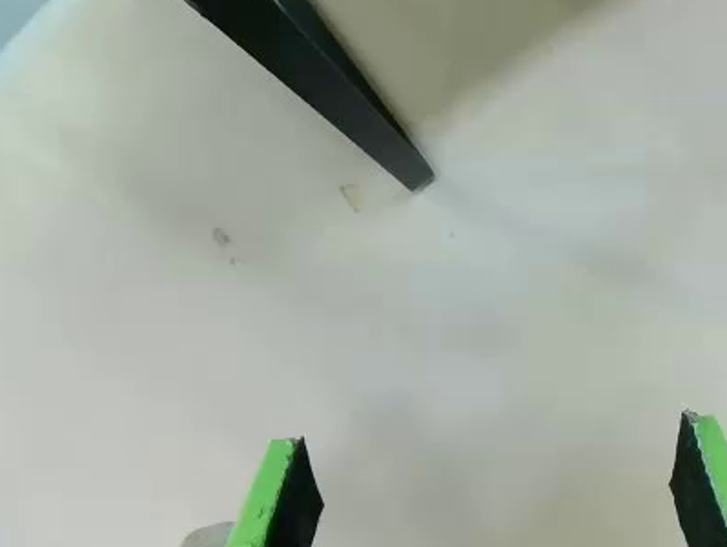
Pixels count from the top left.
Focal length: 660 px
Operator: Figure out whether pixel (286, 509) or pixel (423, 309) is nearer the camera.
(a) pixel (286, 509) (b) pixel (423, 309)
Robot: (a)
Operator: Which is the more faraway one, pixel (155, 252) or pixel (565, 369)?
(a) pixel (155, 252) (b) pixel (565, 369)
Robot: (a)
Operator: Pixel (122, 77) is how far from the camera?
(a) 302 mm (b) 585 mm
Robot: (a)
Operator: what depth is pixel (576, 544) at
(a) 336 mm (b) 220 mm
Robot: (b)
